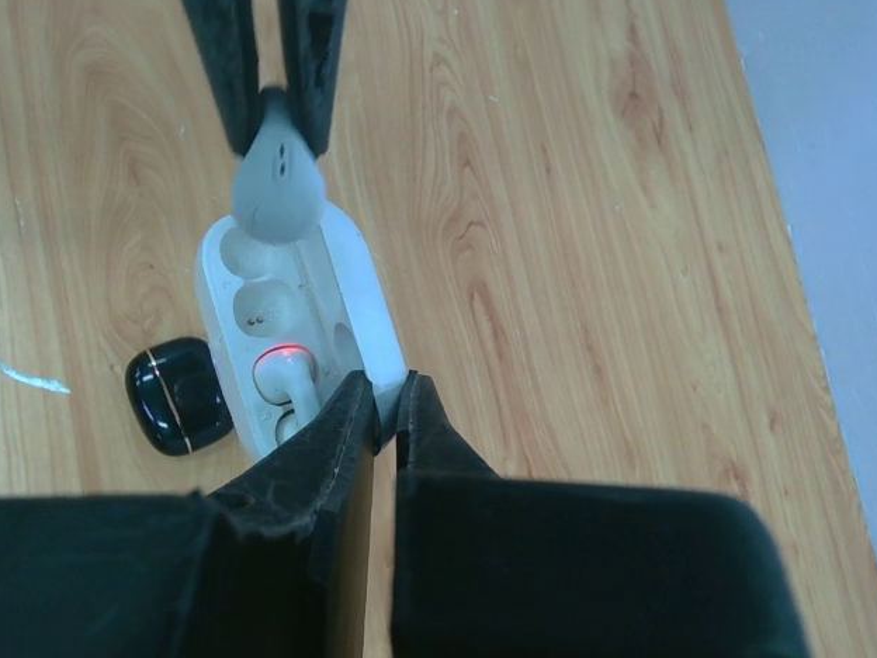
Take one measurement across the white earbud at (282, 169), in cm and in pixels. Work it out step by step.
True span ≈ 1.5 cm
Opposite edges: (244, 156), (324, 184)
Span in the image = √((324 − 244)² + (184 − 156)²) = 85 px
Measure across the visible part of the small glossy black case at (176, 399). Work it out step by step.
True span ≈ 5.2 cm
Opposite edges: (158, 344), (194, 451)
Span in the image = √((194 − 158)² + (451 − 344)²) = 113 px
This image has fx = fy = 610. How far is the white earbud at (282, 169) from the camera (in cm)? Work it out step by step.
Depth = focal length × true span / span in the image = 610 × 1.5 / 85 = 10.8 cm
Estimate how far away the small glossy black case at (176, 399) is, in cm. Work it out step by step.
Depth = focal length × true span / span in the image = 610 × 5.2 / 113 = 28.1 cm
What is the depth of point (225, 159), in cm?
32.8
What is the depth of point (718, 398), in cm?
46.9
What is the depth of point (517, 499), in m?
0.034
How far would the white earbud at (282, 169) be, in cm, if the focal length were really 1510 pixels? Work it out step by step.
Depth = focal length × true span / span in the image = 1510 × 1.5 / 85 = 26.6 cm
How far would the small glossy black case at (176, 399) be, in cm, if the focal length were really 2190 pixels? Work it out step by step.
Depth = focal length × true span / span in the image = 2190 × 5.2 / 113 = 100.8 cm
